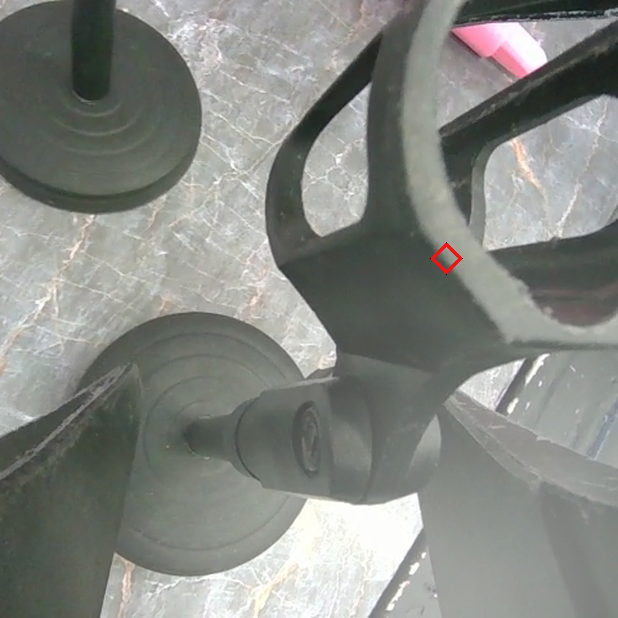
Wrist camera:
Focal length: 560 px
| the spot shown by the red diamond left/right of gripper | right |
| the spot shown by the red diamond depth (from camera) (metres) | 0.049 |
